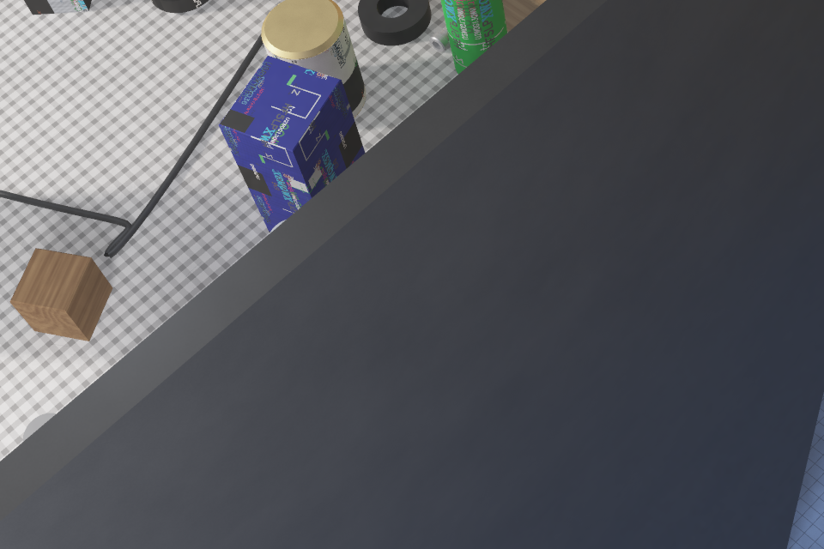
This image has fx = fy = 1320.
(1) I want to know how far the spot at (x=85, y=286) is from the camera. In centimeters, please.
Solution: 112.2 cm.
(2) At what distance from the camera does the block at pixel (x=62, y=294) appear? In centimeters, please.
Solution: 110.7 cm.
(3) the depth at the spot at (x=344, y=23)? In centimeters, please.
Solution: 114.7 cm.
